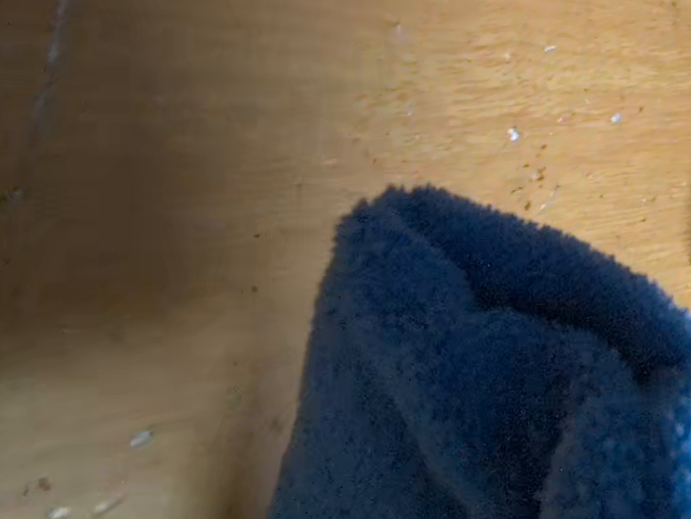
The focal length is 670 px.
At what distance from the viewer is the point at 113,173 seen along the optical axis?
176mm

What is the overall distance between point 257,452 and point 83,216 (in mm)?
66

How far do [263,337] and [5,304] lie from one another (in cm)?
5.1

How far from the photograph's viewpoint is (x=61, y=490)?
17.7 cm

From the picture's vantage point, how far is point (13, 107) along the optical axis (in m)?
0.17

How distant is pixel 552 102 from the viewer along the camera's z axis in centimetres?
21.8

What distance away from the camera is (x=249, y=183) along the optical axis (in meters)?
0.19

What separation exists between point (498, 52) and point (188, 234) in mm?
102

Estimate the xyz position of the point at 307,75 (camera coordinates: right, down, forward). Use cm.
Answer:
(-0.9, -4.6, 18.9)

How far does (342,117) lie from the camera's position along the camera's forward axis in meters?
0.19

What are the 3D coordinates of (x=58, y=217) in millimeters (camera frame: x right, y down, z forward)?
(-56, -10, 173)

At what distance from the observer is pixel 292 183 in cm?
18.9

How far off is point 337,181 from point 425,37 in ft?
0.16

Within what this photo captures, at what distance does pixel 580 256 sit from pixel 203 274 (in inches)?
4.48

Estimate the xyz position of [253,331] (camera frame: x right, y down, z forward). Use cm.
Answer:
(-1.9, 1.6, 18.8)

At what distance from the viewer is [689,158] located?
24.6cm

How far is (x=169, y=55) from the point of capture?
178 mm
